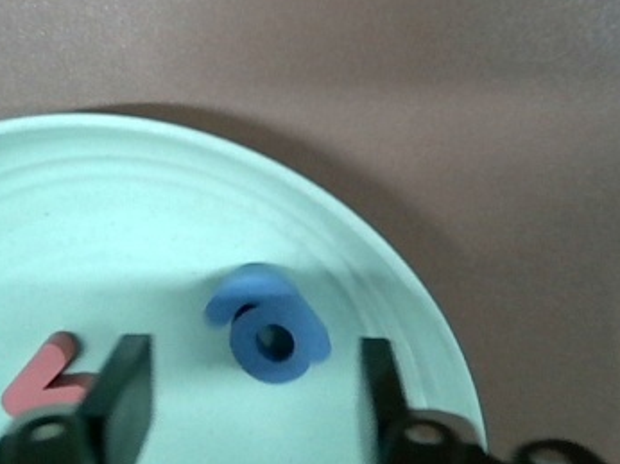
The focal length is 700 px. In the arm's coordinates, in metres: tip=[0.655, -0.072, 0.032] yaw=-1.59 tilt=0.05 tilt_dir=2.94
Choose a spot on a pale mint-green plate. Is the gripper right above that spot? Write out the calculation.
Pale mint-green plate: pixel (95, 226)
Spot straight below the gripper: (259, 355)
Offset right in the picture ≈ -0.044 m
Offset up in the picture ≈ 0.033 m
Picture right, in the arm's axes = (cos(yaw), sin(yaw)) = (cos(-1.59), sin(-1.59)) = (-0.019, -1.000)
Picture up, in the arm's axes = (-sin(yaw), cos(yaw)) = (1.000, -0.019)
Move = offset right × picture right + offset up × picture up = -0.044 × (-0.019, -1.000) + 0.033 × (1.000, -0.019) = (0.034, 0.043) m
New position = tip + move = (0.655, -0.072) + (0.034, 0.043) = (0.689, -0.029) m
Length of the move = √(0.034² + 0.043²) = 0.055 m
Lined up (within 0.02 m)? 0.055 ≥ 0.02, so no
